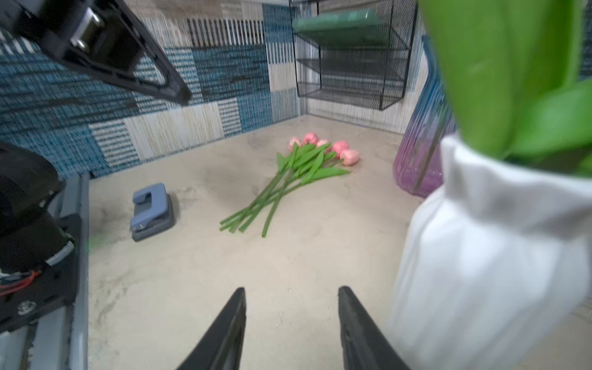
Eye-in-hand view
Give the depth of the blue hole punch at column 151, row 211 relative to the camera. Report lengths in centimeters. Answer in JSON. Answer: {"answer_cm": 31.9}
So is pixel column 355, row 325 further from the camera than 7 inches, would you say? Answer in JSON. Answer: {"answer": false}
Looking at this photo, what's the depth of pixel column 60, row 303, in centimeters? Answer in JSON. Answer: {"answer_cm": 23.6}
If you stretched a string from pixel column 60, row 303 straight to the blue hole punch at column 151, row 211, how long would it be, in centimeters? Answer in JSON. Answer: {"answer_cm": 12.9}
